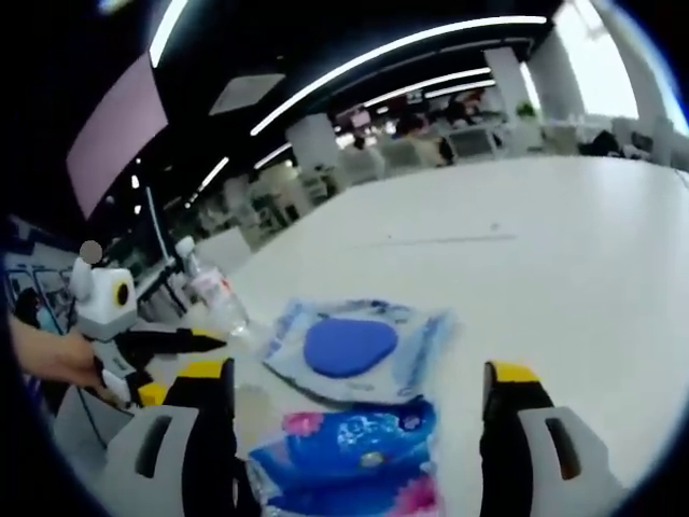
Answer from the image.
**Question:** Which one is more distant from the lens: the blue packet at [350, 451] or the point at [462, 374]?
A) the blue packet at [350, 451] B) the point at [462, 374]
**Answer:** B)

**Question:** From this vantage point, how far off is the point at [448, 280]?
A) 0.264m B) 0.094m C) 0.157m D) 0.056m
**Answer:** A)

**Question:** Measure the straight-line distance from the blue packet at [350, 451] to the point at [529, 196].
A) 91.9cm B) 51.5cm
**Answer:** B)

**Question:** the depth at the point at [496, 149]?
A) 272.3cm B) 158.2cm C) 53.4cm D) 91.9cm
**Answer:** B)

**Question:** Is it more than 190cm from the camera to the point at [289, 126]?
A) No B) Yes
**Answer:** B)

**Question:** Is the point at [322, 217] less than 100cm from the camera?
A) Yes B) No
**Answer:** A)

